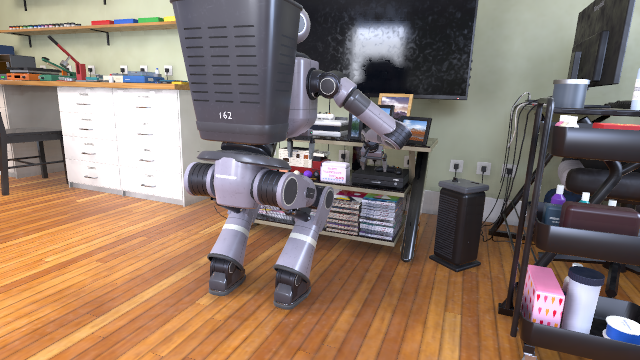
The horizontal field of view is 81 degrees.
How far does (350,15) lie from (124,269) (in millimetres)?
1755

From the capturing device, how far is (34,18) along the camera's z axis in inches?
147.79

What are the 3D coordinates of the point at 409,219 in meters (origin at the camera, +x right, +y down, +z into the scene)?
(0.458, 0.202, 1.912)

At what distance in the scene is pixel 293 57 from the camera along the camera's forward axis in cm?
122.7

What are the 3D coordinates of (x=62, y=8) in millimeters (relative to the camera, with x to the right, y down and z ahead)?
(-2474, -1648, 3588)

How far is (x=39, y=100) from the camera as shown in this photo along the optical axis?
3.383 meters

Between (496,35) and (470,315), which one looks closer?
(470,315)

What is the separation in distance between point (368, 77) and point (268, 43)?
115.6 centimetres

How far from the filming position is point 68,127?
2.903m

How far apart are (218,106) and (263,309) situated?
2.502ft

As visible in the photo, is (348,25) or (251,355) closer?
(251,355)

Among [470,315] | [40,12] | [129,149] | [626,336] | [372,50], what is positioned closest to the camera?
[626,336]

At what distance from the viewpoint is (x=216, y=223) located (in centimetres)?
232.2

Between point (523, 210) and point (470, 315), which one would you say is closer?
point (523, 210)

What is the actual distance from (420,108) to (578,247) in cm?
168.9

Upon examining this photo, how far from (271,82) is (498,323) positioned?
3.841 feet

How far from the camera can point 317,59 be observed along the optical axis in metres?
2.234

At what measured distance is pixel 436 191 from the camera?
8.541 ft

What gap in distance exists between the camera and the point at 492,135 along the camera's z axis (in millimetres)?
2416

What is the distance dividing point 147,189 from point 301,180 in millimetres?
1847

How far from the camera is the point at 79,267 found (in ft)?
5.555

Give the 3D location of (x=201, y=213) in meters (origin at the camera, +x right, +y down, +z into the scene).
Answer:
(-0.795, 0.225, 2.504)

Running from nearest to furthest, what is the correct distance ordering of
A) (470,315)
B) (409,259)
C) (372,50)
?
1. (470,315)
2. (409,259)
3. (372,50)
